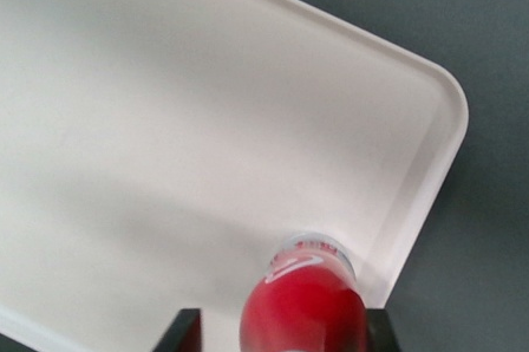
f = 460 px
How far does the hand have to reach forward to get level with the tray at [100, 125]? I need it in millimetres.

About 144 mm along the axis.

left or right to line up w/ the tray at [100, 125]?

The tray at [100, 125]? left.

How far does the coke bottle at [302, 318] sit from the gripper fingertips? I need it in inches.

Distance is 0.7 in.

